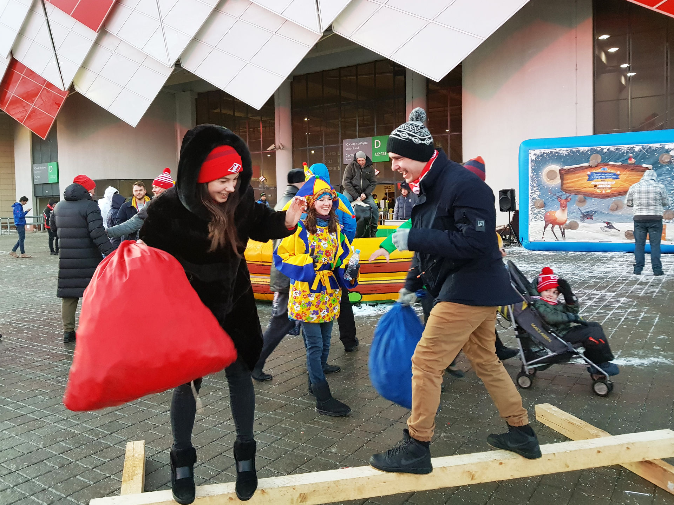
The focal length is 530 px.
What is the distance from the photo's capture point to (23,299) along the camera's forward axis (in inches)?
367

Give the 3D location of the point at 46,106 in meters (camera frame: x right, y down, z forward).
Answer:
(-15.80, -7.95, 28.70)

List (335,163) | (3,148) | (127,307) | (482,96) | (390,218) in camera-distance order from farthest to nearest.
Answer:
1. (3,148)
2. (335,163)
3. (390,218)
4. (482,96)
5. (127,307)

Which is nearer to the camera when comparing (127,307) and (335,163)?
(127,307)

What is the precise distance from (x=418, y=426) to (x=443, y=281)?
77cm

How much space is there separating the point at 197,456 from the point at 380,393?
122 centimetres

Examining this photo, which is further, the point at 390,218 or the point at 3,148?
the point at 3,148

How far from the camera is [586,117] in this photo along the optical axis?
1791 cm

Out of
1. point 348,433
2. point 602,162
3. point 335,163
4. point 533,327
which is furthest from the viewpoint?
point 335,163

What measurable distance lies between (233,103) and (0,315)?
87.7 ft

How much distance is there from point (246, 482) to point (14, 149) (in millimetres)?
42091

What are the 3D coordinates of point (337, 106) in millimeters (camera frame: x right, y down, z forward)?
(20, -7907, 28546)

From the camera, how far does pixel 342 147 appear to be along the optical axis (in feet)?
93.1

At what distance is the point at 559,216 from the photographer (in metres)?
14.4

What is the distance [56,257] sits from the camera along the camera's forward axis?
56.6 ft

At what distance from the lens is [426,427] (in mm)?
2713

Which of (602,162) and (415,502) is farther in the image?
(602,162)

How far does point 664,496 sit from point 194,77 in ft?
102

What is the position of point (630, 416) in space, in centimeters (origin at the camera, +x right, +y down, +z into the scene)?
(209, 117, 376)

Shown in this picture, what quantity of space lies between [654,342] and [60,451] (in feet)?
18.5

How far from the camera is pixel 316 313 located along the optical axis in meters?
4.10

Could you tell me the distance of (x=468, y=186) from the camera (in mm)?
2633

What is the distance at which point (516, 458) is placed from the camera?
2746mm
